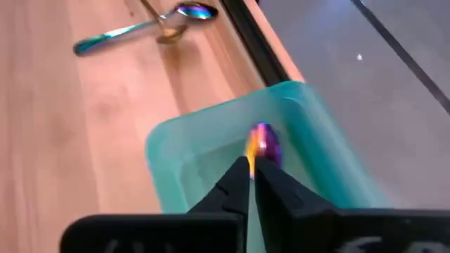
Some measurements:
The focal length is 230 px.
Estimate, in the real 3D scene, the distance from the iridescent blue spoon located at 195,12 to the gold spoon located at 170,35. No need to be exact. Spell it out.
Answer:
Four centimetres
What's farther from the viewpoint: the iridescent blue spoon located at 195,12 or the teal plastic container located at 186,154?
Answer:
The iridescent blue spoon
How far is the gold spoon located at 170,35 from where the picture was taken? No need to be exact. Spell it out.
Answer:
Twenty-eight centimetres
